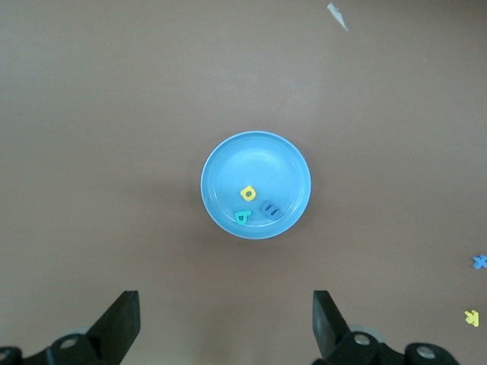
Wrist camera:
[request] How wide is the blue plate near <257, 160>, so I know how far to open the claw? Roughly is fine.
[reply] 20 cm
